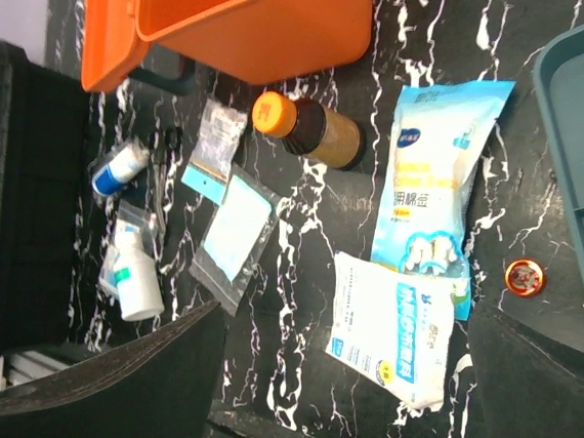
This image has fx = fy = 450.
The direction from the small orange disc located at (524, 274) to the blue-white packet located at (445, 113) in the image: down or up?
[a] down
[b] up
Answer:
[b] up
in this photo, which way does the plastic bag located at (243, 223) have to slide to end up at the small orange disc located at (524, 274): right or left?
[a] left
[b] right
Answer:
[b] right
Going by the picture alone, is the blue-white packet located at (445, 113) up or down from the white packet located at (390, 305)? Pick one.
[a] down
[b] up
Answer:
[b] up
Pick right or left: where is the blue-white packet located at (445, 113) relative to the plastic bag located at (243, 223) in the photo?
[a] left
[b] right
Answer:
[b] right
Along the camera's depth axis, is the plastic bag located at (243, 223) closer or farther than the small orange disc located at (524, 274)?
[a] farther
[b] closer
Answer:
[a] farther
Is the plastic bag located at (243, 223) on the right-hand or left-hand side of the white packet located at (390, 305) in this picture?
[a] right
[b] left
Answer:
[b] left
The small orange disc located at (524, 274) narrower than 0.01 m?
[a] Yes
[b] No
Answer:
[b] No
